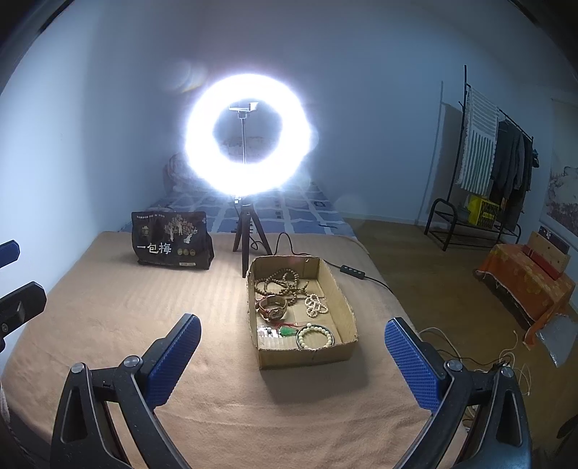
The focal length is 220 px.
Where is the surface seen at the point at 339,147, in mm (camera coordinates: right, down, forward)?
(397, -847, 1651)

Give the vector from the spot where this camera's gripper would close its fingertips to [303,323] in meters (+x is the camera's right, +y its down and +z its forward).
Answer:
(0.025, 0.107, 0.299)

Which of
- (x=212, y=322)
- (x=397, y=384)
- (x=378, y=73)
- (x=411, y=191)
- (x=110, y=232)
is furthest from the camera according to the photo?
(x=411, y=191)

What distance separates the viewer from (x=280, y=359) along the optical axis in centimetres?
31.2

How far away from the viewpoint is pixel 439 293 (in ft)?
3.544

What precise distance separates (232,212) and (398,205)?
1.650m

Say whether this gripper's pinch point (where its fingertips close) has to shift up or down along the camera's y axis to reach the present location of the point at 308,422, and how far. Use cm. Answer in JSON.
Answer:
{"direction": "down", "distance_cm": 21.2}

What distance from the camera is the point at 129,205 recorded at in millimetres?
831

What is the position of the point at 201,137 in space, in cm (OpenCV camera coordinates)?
(-20.9, -26.7, 44.3)

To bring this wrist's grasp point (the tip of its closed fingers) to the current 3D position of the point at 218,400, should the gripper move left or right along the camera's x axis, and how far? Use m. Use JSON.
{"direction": "left", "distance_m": 0.110}

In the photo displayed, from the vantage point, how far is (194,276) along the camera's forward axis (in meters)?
0.532

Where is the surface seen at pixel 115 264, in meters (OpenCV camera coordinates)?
(-0.524, 0.042, 0.517)

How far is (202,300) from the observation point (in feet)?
1.513

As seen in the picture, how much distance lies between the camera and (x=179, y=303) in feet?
1.439

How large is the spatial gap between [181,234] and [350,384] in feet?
1.688

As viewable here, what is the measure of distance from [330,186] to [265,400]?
69.20 inches

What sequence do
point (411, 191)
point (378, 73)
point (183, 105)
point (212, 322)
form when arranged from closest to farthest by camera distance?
point (212, 322)
point (183, 105)
point (378, 73)
point (411, 191)

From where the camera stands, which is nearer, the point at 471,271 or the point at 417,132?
the point at 471,271

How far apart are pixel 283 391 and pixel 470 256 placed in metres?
2.086

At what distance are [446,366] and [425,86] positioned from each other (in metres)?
2.356

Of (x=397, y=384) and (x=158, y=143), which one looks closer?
(x=397, y=384)

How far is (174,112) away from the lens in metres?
1.079

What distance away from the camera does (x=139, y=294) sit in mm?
440

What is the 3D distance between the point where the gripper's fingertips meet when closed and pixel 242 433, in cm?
24.8

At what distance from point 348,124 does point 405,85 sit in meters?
0.731

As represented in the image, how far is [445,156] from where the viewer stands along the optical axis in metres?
1.703

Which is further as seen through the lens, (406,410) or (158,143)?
(158,143)
